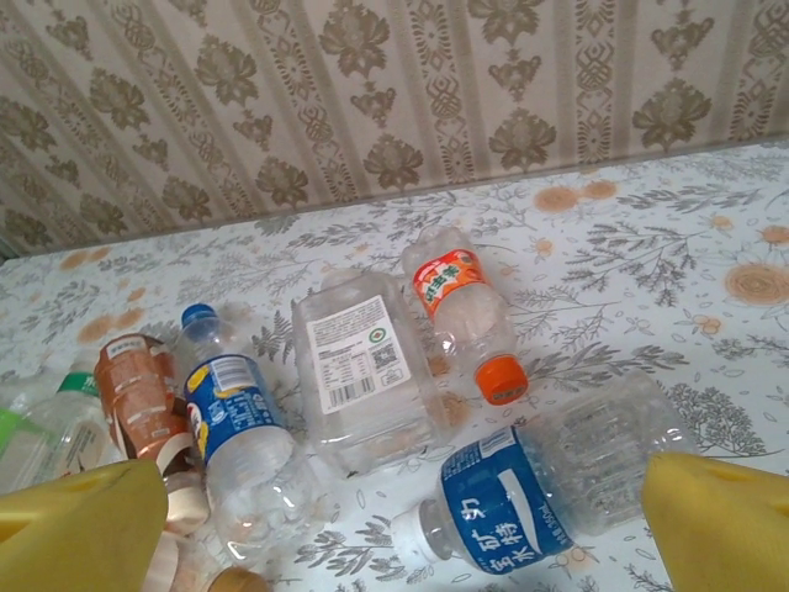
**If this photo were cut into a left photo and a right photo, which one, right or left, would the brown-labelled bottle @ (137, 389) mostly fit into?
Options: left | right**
left

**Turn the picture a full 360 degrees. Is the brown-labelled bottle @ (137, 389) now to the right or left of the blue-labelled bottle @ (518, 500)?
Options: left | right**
left

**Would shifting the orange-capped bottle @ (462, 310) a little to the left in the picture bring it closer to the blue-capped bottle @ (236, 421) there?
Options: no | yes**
yes

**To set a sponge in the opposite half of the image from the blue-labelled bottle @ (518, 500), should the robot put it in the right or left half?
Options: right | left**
left

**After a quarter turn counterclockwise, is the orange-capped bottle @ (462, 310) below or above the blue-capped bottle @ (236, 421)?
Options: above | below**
above

